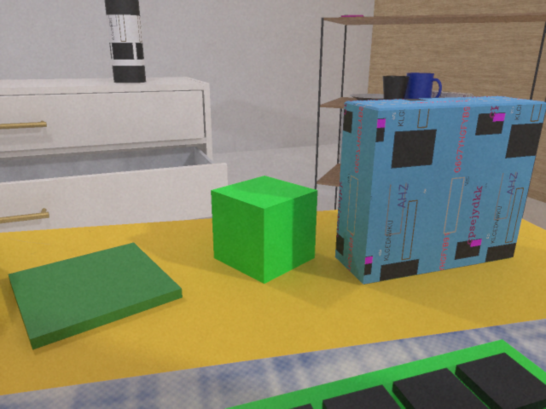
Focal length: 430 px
- For this image, determine the depth of the box at (433, 182). Measure in millimetres.
- 176 mm
- how far past the surface at (488, 350) is the tile at (89, 292), depth-wise
Measure in millimetres.
- 46 mm
- Compare the surface at (88, 158) with the surface at (403, 112): which one is closer to the camera?
- The surface at (403, 112)
